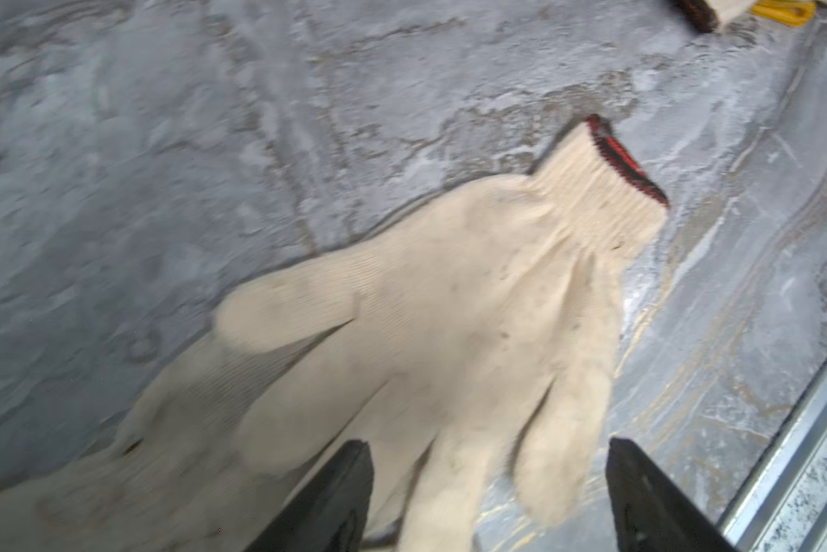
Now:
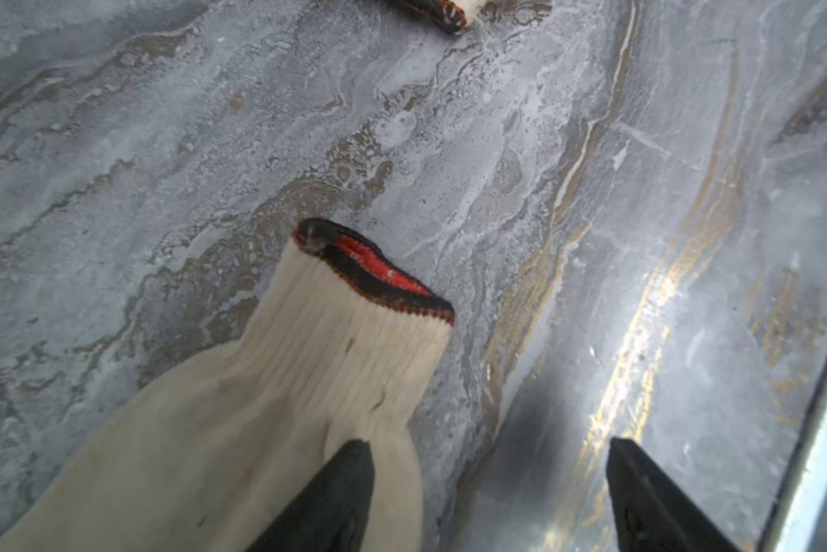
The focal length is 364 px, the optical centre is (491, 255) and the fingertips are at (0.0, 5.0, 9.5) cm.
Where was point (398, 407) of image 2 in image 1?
[628, 253]
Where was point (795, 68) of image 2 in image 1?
out of view
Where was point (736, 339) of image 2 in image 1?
[809, 290]
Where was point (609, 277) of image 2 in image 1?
[750, 227]
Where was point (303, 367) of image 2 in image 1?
[570, 207]
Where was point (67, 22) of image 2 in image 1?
out of view
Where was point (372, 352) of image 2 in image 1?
[618, 214]
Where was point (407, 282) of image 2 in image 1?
[649, 179]
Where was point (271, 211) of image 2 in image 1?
[554, 100]
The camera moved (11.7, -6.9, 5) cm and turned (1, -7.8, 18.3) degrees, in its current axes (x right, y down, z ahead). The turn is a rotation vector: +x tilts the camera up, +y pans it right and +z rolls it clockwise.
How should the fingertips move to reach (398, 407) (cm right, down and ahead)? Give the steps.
In image 1: (628, 253)
Lens distortion: small
Corrected for the turn = (628, 253) rotated by (-1, 7.8, -18.3) degrees = (680, 206)
Shift in x = 680 - 398 = 282 px
Pixels from centre = 680 - 491 = 189 px
Depth = (focal length * move right - pixels from centre * move ahead) / shift = (364 * 11.7 - 189 * 5) / 282 = (4258.8 - 945) / 282 = 3313.8 / 282 = 11.8 cm
Right of the camera ~ -3.0 cm
Down from the camera ~ 4.6 cm
Offset = (right, down, depth) - fingertips = (-3.0, 4.6, 11.8) - (0.0, 5.0, 9.5) = (-3.0, -0.4, 2.3) cm
Would the fingertips close on that exact spot? no
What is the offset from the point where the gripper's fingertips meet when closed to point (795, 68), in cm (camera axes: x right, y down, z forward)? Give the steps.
In image 1: out of view, so can't triangulate
Depth ~ 14.6 cm
Right of the camera ~ 12.2 cm
Down from the camera ~ -7.0 cm
Offset = (right, down, depth) - fingertips = (12.2, -7.0, 14.6) - (0.0, 5.0, 9.5) = (12.2, -12.0, 5.1) cm
Would the fingertips close on that exact spot? no
